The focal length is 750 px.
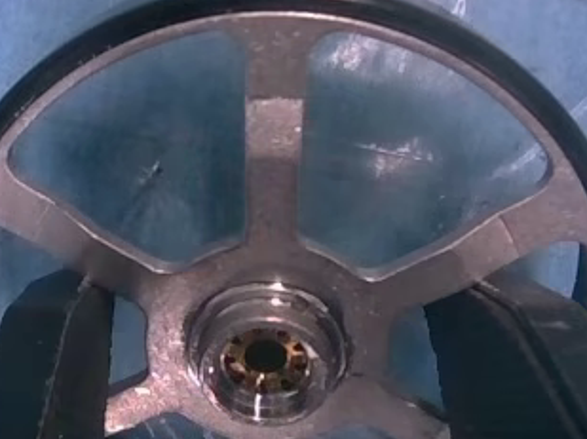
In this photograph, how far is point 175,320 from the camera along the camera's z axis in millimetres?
99

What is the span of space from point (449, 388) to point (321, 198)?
0.032 meters

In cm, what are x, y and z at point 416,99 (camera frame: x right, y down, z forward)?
(1.8, -1.8, 11.5)

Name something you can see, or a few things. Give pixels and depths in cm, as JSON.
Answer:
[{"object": "spoked rotor", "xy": [278, 327], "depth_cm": 9.5}]

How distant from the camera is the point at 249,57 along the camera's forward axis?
90 millimetres

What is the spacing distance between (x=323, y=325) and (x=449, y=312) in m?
0.016

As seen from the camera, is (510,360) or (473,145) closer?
(510,360)

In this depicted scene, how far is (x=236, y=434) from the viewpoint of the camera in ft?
0.346

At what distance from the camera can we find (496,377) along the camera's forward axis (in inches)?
3.28

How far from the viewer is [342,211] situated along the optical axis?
11.2 centimetres

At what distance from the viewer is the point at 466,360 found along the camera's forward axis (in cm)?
9.3

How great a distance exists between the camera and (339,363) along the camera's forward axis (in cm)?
9.9

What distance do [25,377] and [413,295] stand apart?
5.0cm

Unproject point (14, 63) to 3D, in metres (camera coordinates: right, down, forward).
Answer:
(-0.043, -0.024, 0.111)

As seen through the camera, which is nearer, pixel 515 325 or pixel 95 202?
pixel 515 325

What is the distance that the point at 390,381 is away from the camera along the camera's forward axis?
0.102 m

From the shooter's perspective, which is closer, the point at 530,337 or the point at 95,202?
the point at 530,337

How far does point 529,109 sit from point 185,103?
48 millimetres
